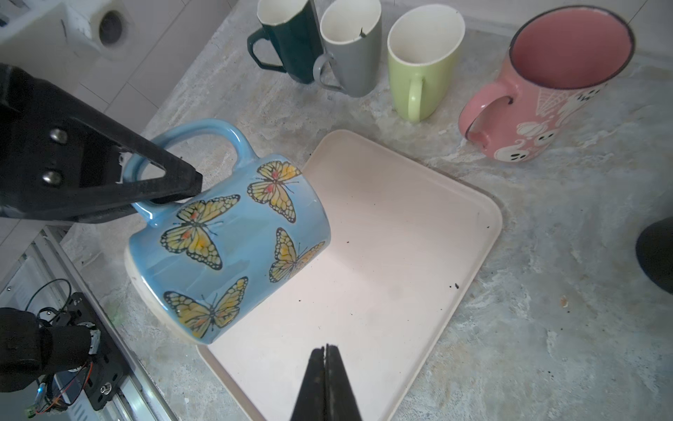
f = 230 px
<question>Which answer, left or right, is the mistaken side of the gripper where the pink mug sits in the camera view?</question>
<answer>Left.</answer>
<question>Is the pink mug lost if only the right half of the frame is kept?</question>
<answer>No.</answer>
